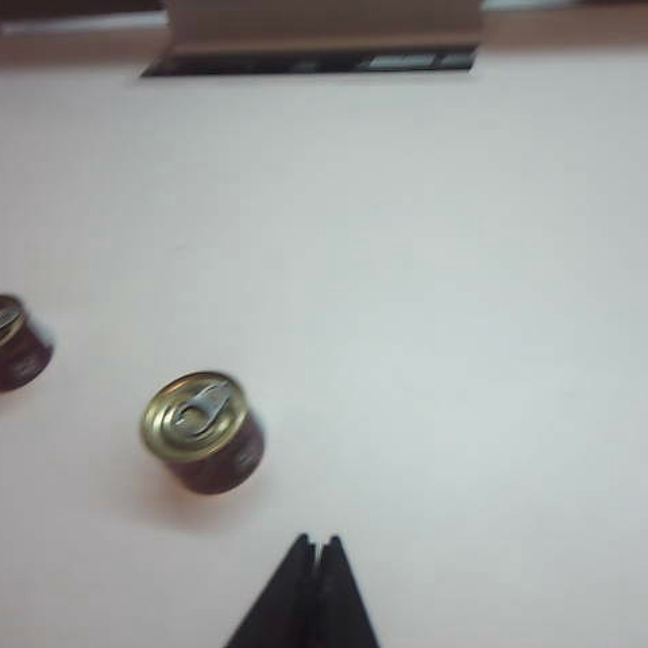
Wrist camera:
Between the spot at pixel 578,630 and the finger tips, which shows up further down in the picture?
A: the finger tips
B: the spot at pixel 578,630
B
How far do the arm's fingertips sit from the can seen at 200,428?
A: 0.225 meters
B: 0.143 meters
A
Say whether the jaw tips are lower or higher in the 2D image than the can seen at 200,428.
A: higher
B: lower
B
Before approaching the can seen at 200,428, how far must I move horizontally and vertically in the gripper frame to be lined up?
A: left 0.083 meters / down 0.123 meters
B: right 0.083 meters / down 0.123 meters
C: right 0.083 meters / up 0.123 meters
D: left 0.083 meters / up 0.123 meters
A
